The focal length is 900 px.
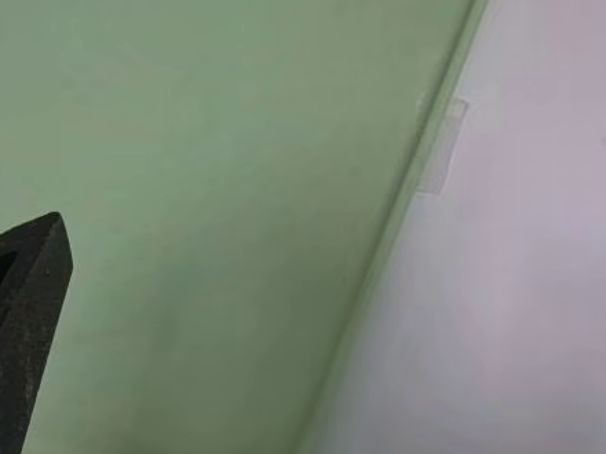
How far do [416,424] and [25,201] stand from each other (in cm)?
12.5

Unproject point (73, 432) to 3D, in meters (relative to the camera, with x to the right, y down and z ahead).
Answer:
(-0.057, 0.051, 0.220)

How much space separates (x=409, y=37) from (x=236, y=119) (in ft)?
0.182

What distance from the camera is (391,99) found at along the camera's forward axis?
0.253 meters

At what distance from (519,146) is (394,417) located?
8.2 cm

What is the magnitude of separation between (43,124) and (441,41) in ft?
0.386

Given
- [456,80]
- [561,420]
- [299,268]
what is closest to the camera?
[561,420]

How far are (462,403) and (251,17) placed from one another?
0.133 m

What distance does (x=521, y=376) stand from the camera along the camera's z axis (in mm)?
213

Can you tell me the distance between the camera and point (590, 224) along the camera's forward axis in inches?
9.00

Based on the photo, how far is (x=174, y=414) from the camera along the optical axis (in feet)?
0.718

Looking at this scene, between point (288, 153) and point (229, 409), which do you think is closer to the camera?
point (229, 409)

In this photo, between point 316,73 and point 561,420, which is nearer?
point 561,420

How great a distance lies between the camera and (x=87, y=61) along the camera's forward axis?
0.896ft

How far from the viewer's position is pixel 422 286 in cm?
22.7

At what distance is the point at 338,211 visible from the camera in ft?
0.782

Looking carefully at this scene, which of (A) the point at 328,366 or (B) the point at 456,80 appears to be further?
(B) the point at 456,80

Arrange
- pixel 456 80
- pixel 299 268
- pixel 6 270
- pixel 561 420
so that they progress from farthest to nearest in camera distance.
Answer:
pixel 456 80
pixel 299 268
pixel 561 420
pixel 6 270

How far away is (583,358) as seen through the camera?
213 millimetres

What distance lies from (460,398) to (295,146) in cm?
8.4

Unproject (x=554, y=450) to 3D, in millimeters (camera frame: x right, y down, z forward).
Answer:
(59, 52, 204)

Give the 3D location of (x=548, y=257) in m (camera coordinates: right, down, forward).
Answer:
(0.063, 0.008, 0.226)

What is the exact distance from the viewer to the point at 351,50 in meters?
0.262
